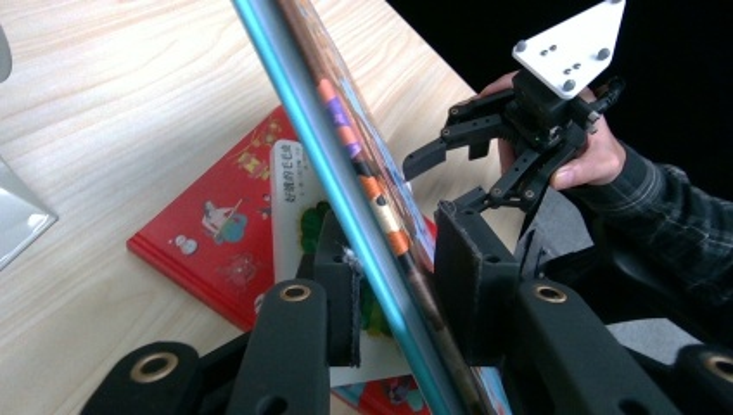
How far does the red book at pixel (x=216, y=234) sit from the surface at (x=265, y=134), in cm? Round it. 9 centimetres or so.
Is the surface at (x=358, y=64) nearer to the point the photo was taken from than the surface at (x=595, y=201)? No.
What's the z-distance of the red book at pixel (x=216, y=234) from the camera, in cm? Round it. Estimated at 25 centimetres.
